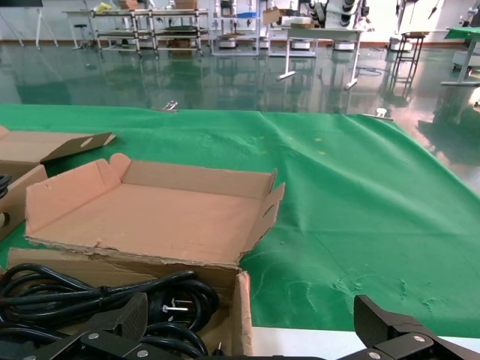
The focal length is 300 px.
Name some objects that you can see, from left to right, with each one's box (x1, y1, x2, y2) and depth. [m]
- green tablecloth: [0, 106, 480, 337], 0.391 m
- open cardboard box: [0, 126, 115, 241], 0.425 m
- black power cable: [0, 264, 219, 358], 0.244 m
- black power cable: [0, 174, 12, 199], 0.338 m
- white folding table: [0, 2, 58, 50], 5.038 m
- open cardboard box: [10, 154, 284, 355], 0.347 m
- white folding table: [62, 10, 92, 50], 4.790 m
- metal rack cart: [92, 9, 158, 56], 4.802 m
- metal rack cart: [151, 9, 209, 55], 4.573 m
- metal rack cart: [209, 0, 261, 56], 4.658 m
- open cardboard box: [262, 7, 281, 25], 3.023 m
- white folding table: [277, 28, 363, 89], 2.701 m
- black stool: [393, 32, 429, 78], 3.690 m

